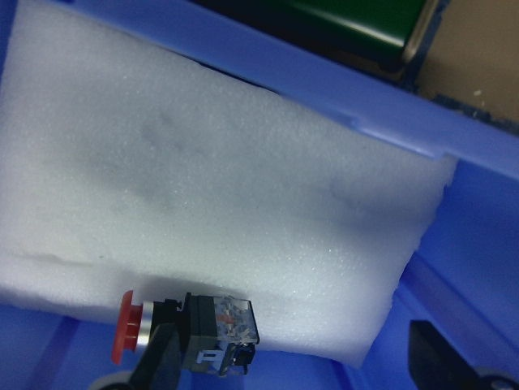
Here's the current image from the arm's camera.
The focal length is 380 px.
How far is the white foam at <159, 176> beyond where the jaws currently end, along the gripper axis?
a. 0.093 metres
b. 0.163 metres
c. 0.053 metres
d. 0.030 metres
c.
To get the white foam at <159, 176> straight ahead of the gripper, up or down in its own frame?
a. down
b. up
b.
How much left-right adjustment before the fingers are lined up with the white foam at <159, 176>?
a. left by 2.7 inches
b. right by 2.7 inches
a.
